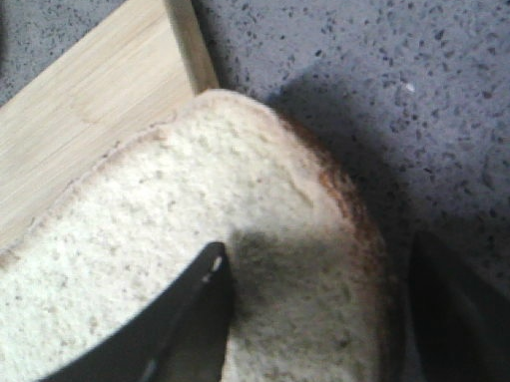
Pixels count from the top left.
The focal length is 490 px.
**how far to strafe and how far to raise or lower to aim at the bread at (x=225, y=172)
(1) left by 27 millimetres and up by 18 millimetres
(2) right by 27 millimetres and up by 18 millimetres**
1

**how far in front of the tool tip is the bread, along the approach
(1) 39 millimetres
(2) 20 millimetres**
2

